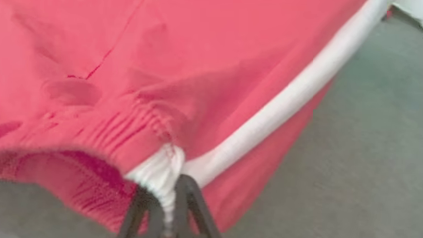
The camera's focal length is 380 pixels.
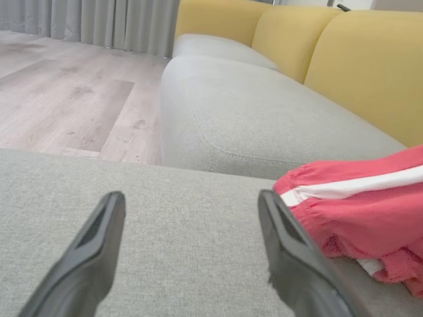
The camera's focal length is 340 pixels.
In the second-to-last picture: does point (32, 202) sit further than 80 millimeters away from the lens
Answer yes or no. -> Yes
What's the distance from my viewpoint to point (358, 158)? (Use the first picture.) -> Roughly 269 millimeters
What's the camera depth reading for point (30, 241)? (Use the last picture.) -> Roughly 239 millimeters
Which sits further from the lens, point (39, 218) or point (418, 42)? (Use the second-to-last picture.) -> Point (418, 42)
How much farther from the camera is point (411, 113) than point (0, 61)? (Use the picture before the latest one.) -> Roughly 105 millimeters
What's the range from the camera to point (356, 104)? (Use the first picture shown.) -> Roughly 305 millimeters
